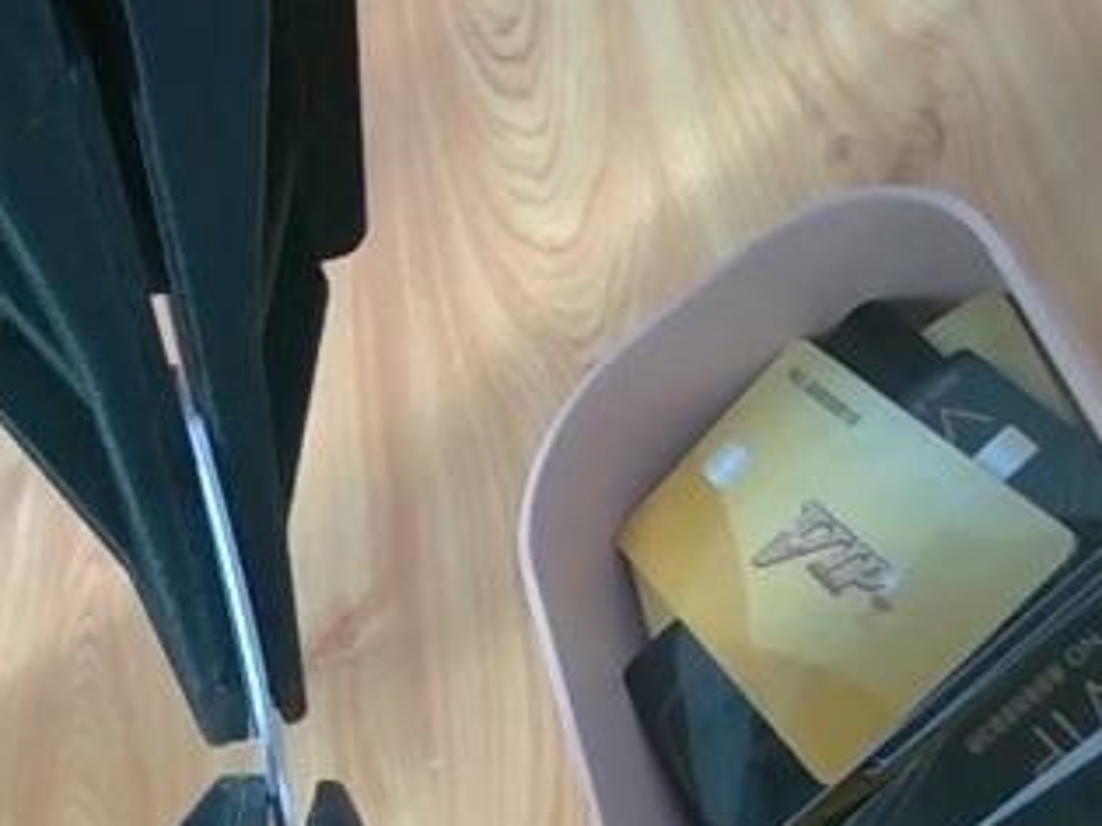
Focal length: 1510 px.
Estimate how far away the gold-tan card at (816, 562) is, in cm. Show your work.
Real span ~ 5.4 cm
Edge pixels: (719, 661), (941, 438)
Span in the image = sqrt((941 - 719)**2 + (661 - 438)**2) = 315 px
Distance = focal length * real span / span in the image = 1510 * 5.4 / 315 = 25.9 cm
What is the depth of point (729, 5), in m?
0.383
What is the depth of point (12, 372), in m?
0.200
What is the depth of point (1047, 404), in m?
0.248
